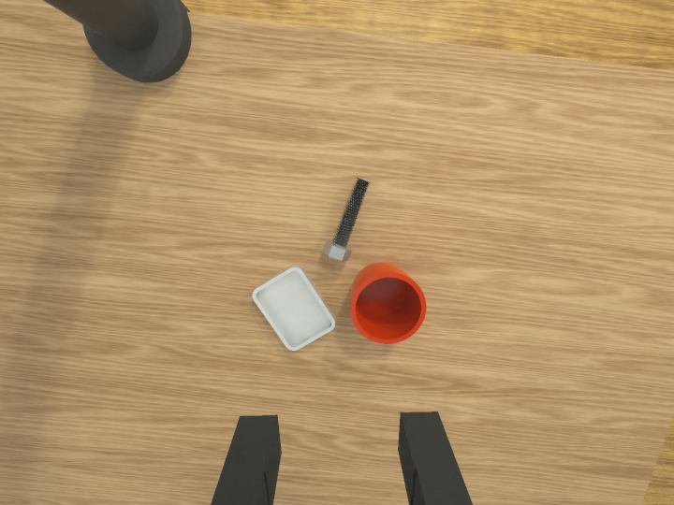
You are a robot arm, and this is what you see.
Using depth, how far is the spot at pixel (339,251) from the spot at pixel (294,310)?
roughly 8.9 centimeters
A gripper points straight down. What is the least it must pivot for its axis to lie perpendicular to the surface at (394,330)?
roughly 88 deg
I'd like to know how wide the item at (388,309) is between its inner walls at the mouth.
roughly 6.1 centimeters
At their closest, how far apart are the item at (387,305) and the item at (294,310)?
roughly 2.5 centimeters
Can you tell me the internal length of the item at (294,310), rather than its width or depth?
roughly 7.4 centimeters
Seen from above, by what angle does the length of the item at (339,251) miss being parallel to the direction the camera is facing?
roughly 19 deg
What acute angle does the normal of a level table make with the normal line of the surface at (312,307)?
roughly 0 deg
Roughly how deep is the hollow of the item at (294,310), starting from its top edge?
roughly 0.9 centimeters
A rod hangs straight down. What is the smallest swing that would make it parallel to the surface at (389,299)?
roughly 90 deg
